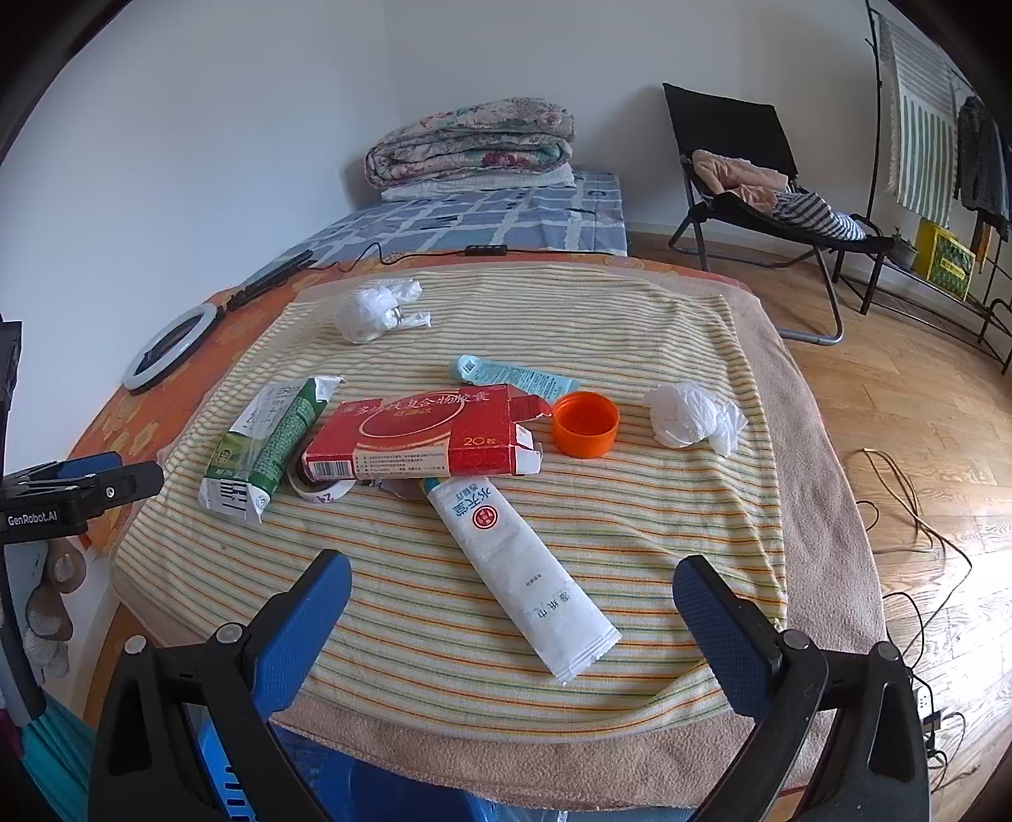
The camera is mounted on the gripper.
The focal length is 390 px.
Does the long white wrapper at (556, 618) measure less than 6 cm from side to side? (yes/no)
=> Yes.
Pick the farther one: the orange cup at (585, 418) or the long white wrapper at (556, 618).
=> The orange cup.
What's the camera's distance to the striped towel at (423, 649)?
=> 18.2 cm.
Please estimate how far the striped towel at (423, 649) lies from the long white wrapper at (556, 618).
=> 7.3 cm.
